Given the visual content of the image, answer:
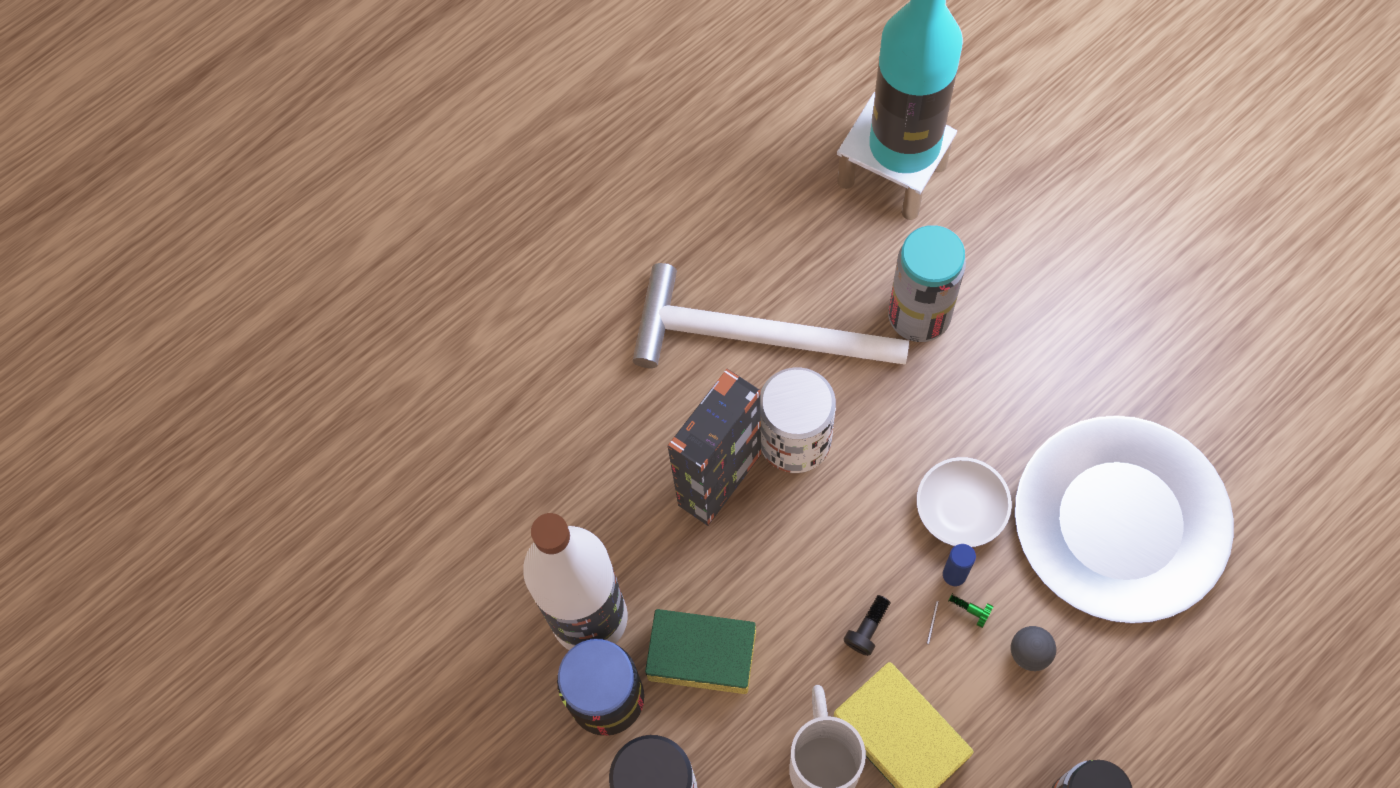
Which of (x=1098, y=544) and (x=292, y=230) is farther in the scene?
(x=292, y=230)

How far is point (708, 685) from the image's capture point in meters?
1.477

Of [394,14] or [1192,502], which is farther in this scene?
[394,14]

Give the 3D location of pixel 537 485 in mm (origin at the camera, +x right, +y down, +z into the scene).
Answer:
(-166, 93, 1580)

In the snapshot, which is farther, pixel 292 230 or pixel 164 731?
pixel 292 230

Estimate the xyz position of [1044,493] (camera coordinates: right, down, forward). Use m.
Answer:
(0.343, 0.099, 1.544)

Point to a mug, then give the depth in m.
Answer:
(826, 750), 1.467 m

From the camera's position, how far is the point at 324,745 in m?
1.492

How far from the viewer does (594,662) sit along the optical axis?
4.589 ft

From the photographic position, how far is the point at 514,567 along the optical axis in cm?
154.9

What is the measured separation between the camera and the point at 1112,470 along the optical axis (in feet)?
5.108

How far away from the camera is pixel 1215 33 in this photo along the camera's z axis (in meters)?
1.743

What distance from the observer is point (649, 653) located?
1.476 metres

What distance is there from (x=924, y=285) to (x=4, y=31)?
1.123m

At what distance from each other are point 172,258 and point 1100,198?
3.318ft

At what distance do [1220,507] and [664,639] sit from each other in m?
0.563

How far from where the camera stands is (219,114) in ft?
5.765

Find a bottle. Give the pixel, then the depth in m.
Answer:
(573, 583), 1.317 m

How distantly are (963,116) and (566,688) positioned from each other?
0.777m
